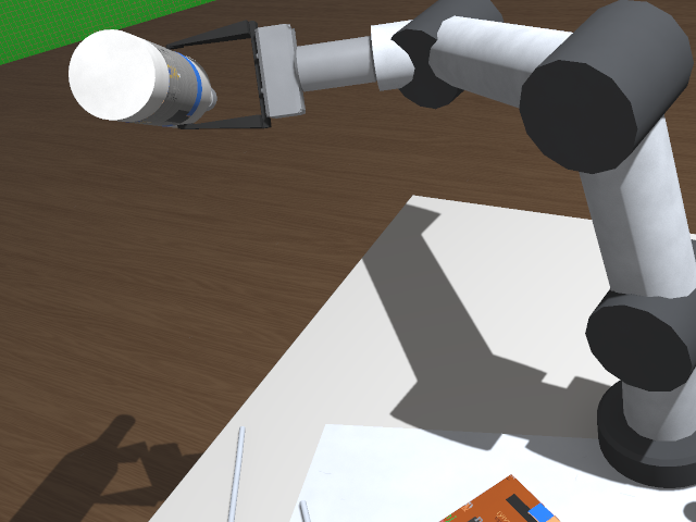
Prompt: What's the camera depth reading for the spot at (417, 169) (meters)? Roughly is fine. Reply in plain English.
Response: Along the camera's viewing axis, the spot at (417, 169) is 2.4 m out.

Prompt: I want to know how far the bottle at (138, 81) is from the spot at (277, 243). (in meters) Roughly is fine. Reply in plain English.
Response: The bottle at (138, 81) and the spot at (277, 243) sit about 1.5 m from each other.

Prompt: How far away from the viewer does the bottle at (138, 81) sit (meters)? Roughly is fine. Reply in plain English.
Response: The depth of the bottle at (138, 81) is 0.8 m.

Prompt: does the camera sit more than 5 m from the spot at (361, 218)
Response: Nope

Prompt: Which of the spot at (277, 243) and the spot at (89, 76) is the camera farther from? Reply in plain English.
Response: Comparing the spot at (277, 243) with the spot at (89, 76), the object at greater depth is the spot at (277, 243).

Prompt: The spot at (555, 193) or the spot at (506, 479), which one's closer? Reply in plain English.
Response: Between the spot at (506, 479) and the spot at (555, 193), the lens is nearest to the spot at (506, 479).

